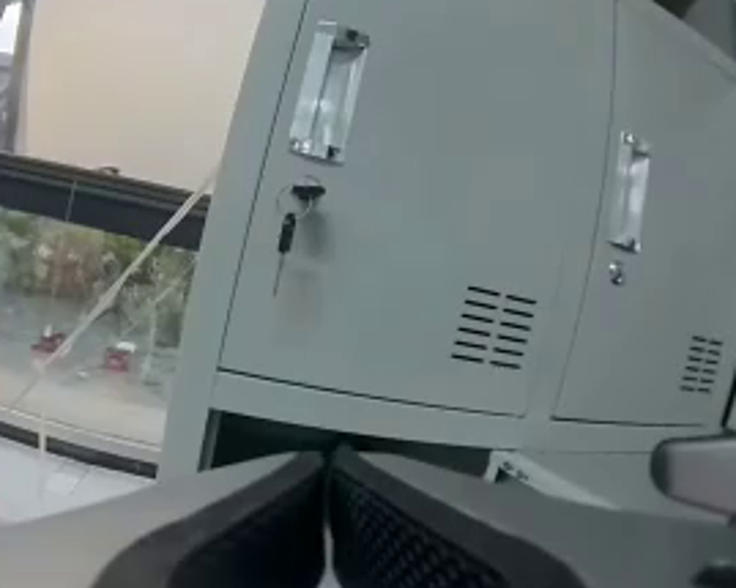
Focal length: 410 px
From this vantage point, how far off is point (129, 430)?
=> I'd say 99.8 centimetres.
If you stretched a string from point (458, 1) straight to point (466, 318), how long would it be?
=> Around 26.4 centimetres.
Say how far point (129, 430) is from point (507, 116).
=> Roughly 114.3 centimetres in a straight line.
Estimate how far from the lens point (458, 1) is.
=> Roughly 29.5 centimetres from the viewpoint.
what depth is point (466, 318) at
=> The camera is 32.9 centimetres from point (466, 318).
